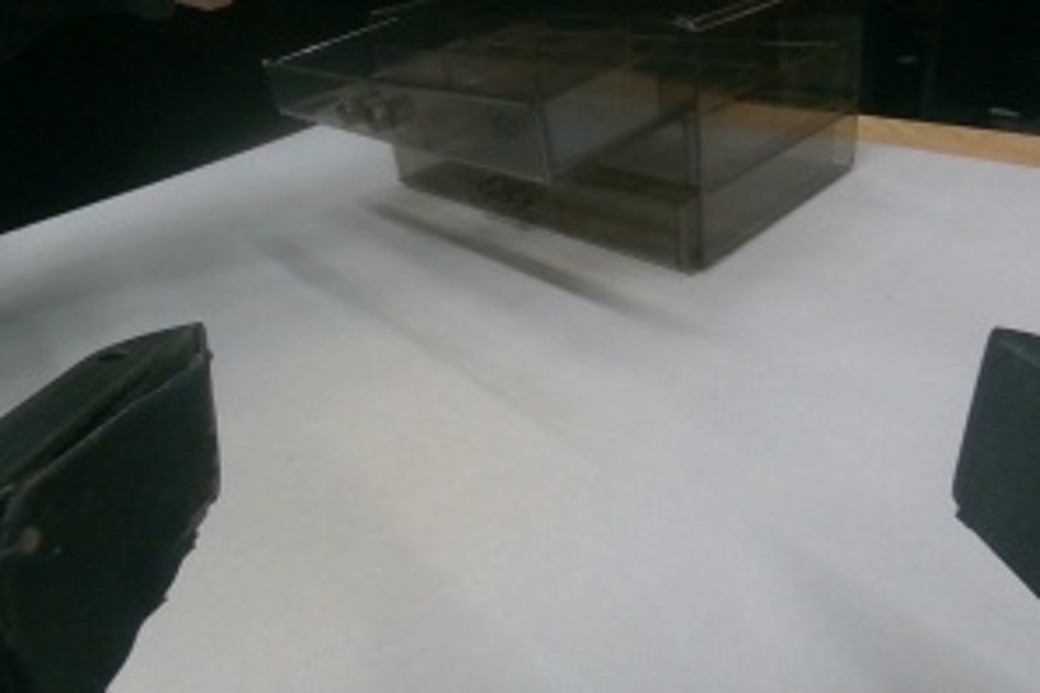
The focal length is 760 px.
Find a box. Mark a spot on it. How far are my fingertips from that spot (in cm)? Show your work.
Where the fingertips would meet: at (566, 355), depth ~ 11.2 cm
Box: at (712, 155), depth ~ 31.5 cm
Forward = object depth - fingertip depth = 31.5 - 11.2 = 20.3 cm
Right of the fingertips ~ 7.7 cm
Down from the fingertips ~ -7.1 cm
Total distance = sqrt(forward**2 + right**2 + down**2) = sqrt(20.3**2 + 7.7**2 + (-7.1)**2) = 22.8 cm
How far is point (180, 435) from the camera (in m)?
0.080
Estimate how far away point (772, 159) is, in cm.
34.5
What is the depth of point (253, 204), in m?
0.511
